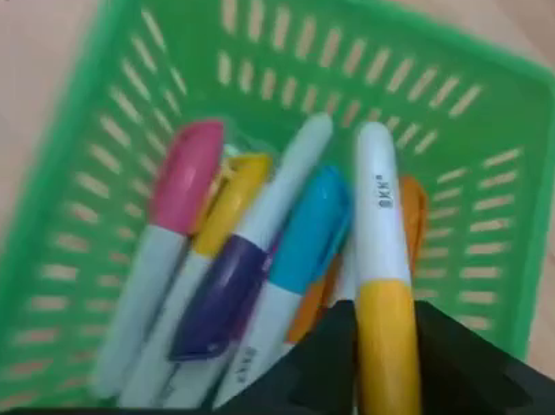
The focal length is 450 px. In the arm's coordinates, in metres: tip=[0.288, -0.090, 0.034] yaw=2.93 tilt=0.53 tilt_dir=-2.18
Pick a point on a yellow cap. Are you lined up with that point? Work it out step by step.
Yellow cap: pixel (383, 319)
Spot straight below the gripper: (383, 314)
Gap right in the picture: about -0.006 m
Gap up in the picture: about 0.000 m
Picture right, in the arm's axes = (cos(yaw), sin(yaw)) = (cos(2.93), sin(2.93)) = (-0.978, 0.210)
Picture up, in the arm's axes = (-sin(yaw), cos(yaw)) = (-0.210, -0.978)
Move = gap right * picture right + gap up * picture up = -0.006 * (-0.978, 0.210) + 0.000 * (-0.210, -0.978) = (0.006, -0.001) m
Target = tip + move = (0.288, -0.090) + (0.006, -0.001) = (0.294, -0.091) m
Length of the move = sqrt(0.006^2 + (-0.001)^2) = 0.006 m
Lined up (within 0.02 m)? 0.006 < 0.02, so yes
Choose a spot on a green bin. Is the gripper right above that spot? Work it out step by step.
Green bin: pixel (476, 154)
Spot straight below the gripper: (383, 314)
Gap right in the picture: about 0.036 m
Gap up in the picture: about 0.049 m
Picture right, in the arm's axes = (cos(yaw), sin(yaw)) = (cos(2.93), sin(2.93)) = (-0.978, 0.210)
Picture up, in the arm's axes = (-sin(yaw), cos(yaw)) = (-0.210, -0.978)
Move = gap right * picture right + gap up * picture up = 0.036 * (-0.978, 0.210) + 0.049 * (-0.210, -0.978) = (-0.045, -0.040) m
Target = tip + move = (0.288, -0.090) + (-0.045, -0.040) = (0.243, -0.130) m
Length of the move = sqrt((-0.045)^2 + (-0.040)^2) = 0.060 m
Lined up (within 0.02 m)? 0.060 >= 0.02, so no
